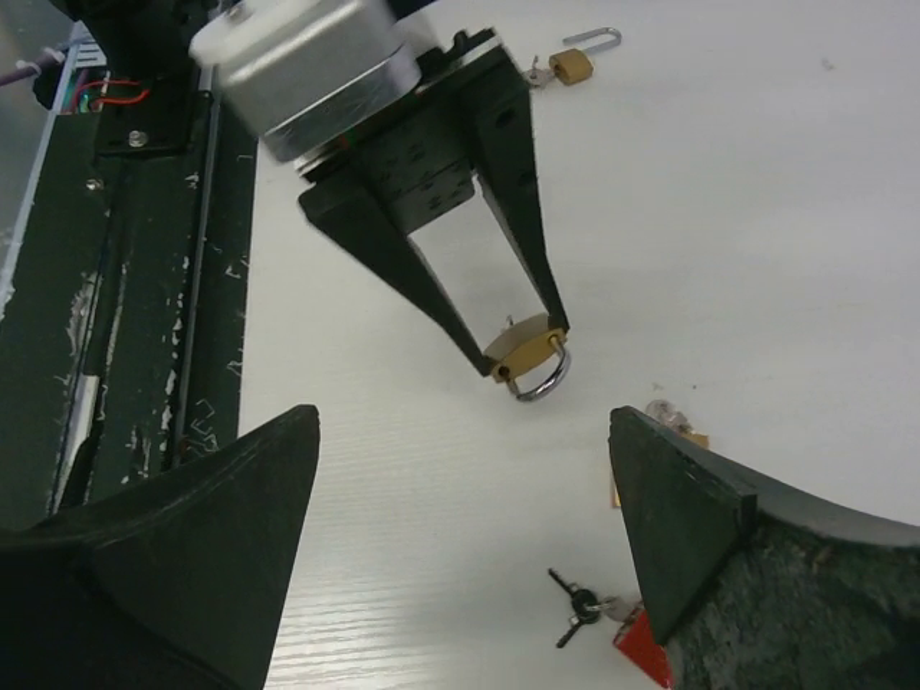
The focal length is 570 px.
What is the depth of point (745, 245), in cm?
40.7
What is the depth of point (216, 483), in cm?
9.2
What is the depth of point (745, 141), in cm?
45.0
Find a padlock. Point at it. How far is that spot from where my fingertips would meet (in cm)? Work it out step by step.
Where the fingertips would meet: at (462, 421), depth ≈ 14.9 cm
Padlock: at (569, 65), depth ≈ 47.3 cm
Ahead = object depth - fingertip depth = 47.3 - 14.9 = 32.4 cm
Right of the fingertips ≈ 8.9 cm
Down from the fingertips ≈ -26.1 cm
Total distance = √(ahead² + right² + down²) = √(32.4² + 8.9² + (-26.1)²) = 42.5 cm
